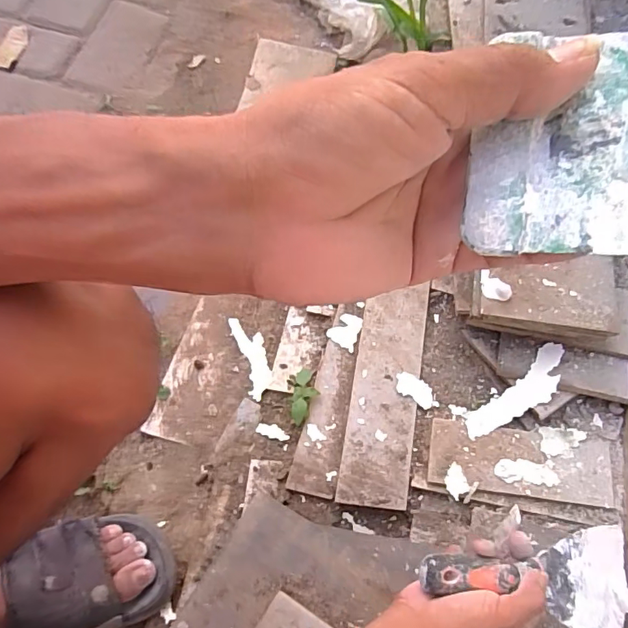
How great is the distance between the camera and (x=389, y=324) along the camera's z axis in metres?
0.59

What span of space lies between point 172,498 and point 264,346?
0.20 m

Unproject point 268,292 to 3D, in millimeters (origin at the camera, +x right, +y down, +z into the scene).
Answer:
(-14, -6, 167)

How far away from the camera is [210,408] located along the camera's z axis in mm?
600

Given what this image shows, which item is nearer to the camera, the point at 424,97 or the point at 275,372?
the point at 424,97

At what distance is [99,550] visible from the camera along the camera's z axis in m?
0.49

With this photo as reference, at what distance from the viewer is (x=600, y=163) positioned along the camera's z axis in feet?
0.52

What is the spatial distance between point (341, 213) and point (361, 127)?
0.083ft

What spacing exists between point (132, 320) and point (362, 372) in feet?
1.10

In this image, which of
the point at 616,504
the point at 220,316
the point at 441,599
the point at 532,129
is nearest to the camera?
the point at 532,129

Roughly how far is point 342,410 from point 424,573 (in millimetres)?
229

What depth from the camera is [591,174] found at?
0.16m

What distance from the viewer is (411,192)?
18.2 centimetres

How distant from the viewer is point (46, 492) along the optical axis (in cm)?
29.4

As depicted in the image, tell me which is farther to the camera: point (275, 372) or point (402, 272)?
point (275, 372)

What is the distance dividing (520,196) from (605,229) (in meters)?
0.03

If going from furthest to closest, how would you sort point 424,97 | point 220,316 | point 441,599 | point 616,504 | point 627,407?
1. point 220,316
2. point 627,407
3. point 616,504
4. point 441,599
5. point 424,97

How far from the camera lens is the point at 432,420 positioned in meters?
0.54

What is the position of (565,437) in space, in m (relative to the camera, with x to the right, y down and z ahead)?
(0.279, 0.136, 0.513)

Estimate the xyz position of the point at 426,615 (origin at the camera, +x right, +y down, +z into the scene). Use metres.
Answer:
(0.080, 0.217, 0.329)

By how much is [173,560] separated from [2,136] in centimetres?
43.8

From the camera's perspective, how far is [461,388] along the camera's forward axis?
0.56 metres

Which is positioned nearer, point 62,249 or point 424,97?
point 424,97
